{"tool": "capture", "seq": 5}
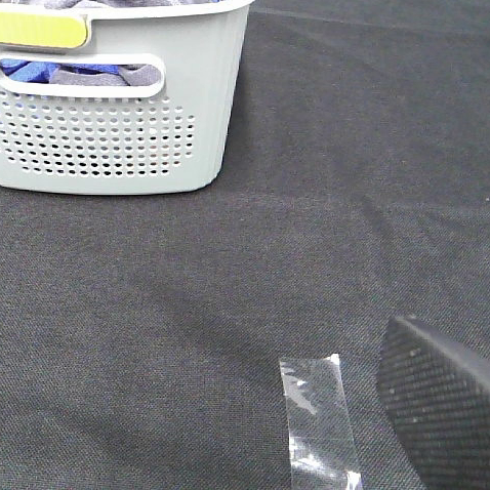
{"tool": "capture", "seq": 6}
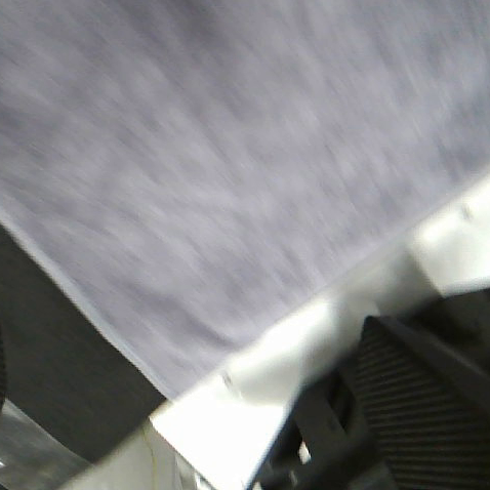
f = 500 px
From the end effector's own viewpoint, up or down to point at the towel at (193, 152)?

Going by the hand-eye camera, the hand must shift toward the towel at (193, 152) up.

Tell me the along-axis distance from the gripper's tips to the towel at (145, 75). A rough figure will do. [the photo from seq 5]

Looking down the gripper's axis, the fingertips are behind the towel at (145, 75) by 279 mm.

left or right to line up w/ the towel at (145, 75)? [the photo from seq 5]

With the gripper as reference, the towel at (145, 75) sits to the left.

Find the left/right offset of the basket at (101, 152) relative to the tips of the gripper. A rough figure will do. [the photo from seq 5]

The lateral offset of the basket at (101, 152) from the gripper fingertips is 62 mm to the left.

